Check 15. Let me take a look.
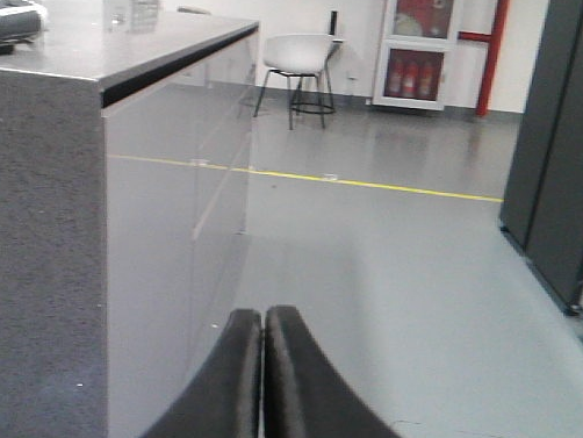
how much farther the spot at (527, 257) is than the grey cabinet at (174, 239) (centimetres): 158
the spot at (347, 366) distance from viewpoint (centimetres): 181
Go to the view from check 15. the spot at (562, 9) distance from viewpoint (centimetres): 258
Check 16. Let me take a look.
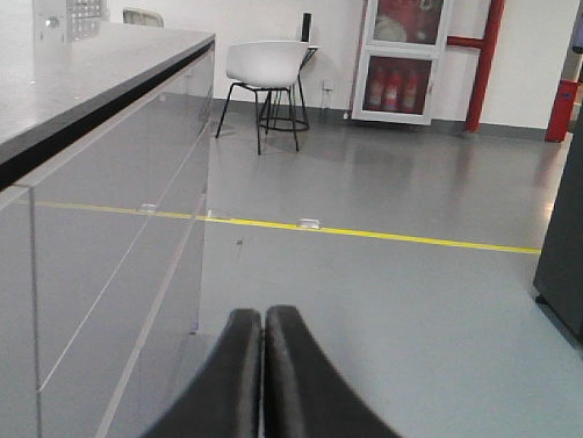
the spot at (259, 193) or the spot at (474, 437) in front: spot at (474, 437)
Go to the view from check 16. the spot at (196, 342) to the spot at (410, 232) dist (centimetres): 144
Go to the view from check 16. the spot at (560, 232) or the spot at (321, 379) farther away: spot at (560, 232)
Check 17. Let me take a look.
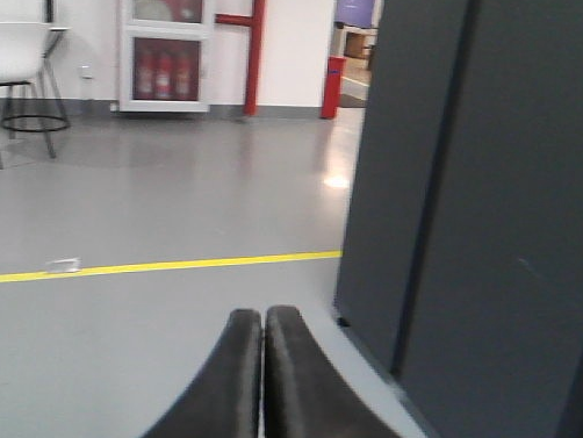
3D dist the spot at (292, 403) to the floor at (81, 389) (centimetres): 158
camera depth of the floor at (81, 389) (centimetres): 150
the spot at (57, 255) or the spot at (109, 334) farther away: spot at (57, 255)
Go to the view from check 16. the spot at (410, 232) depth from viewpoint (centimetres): 289
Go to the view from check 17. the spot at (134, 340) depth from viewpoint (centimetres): 173
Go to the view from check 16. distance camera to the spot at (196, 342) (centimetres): 179
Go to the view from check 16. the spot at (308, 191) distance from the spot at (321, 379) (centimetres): 326
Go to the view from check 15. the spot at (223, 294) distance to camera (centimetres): 213
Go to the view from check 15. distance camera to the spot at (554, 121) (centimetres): 255
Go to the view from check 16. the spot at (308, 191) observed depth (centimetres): 334
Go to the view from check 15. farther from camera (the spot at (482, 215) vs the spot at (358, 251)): spot at (482, 215)
